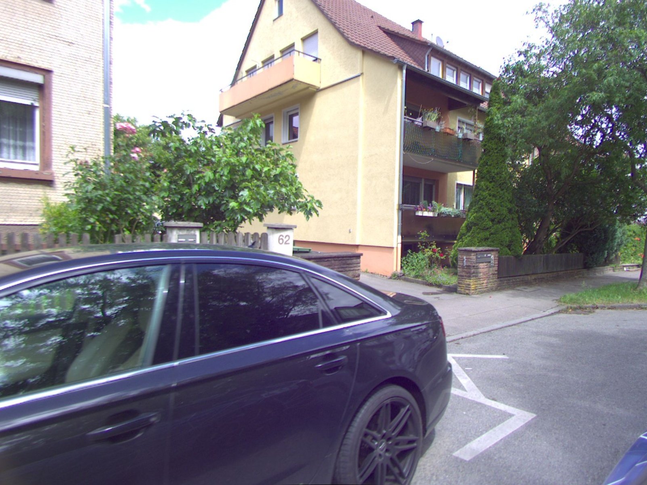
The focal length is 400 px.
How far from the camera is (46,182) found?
688cm

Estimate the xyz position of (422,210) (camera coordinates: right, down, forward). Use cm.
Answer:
(330, -103, 1328)

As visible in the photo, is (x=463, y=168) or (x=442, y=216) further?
(x=463, y=168)

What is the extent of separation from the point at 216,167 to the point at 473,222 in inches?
310

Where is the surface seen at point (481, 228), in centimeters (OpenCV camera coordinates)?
(484, -40, 1219)

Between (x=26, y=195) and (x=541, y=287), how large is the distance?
1236 centimetres

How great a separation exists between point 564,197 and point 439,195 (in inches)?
184

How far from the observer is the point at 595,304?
361 inches

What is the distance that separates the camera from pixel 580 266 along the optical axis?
50.2ft

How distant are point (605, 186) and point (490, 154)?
4674 millimetres

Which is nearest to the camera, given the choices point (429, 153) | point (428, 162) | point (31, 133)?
point (31, 133)

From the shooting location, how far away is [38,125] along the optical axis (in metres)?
6.91

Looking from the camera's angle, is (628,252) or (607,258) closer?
(607,258)

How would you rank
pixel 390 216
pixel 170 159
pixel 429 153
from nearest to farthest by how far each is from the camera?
pixel 170 159, pixel 390 216, pixel 429 153

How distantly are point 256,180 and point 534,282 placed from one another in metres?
9.07

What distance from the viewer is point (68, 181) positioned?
5749mm

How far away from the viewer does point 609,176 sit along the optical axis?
533 inches

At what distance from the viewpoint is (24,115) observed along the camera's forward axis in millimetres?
7015

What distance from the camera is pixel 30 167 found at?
685 cm

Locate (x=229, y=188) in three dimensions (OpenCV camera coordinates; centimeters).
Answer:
(-230, -127, 988)

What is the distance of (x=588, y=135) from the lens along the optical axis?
12.1m

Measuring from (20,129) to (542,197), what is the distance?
16597 millimetres

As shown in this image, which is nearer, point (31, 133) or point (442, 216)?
point (31, 133)
